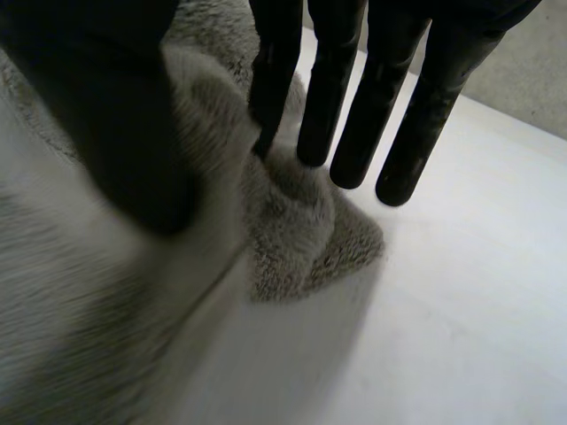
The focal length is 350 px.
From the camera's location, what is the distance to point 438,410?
5.18 inches

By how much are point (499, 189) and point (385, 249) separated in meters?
0.178

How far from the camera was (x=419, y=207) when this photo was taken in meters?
0.238

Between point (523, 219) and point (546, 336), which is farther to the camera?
point (523, 219)

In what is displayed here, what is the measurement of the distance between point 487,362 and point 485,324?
0.022 m

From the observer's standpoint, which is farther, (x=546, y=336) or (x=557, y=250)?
(x=557, y=250)

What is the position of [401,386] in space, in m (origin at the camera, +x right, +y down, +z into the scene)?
(0.047, 0.068, 0.133)

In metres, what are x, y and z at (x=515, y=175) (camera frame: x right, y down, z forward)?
(0.234, -0.034, 0.344)

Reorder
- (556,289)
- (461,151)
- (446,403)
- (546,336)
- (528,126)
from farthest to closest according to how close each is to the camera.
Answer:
(528,126) > (461,151) > (556,289) > (546,336) > (446,403)

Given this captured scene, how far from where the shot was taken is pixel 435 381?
0.462 feet

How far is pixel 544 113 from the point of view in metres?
0.558

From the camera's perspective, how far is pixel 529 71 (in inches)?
21.30

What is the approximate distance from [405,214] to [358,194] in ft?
0.111

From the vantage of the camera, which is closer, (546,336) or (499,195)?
(546,336)

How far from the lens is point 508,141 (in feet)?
1.421

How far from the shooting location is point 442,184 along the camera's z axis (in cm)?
27.7

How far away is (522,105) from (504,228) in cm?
43.2

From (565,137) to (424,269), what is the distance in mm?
553

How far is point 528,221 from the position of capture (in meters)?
0.273

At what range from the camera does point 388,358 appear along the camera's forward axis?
0.143 m

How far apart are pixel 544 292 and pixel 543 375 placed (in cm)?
6.7

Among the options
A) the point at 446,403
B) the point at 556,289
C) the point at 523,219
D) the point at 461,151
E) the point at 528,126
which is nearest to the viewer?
the point at 446,403

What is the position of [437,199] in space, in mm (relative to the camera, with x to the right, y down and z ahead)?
(115, -7, 255)
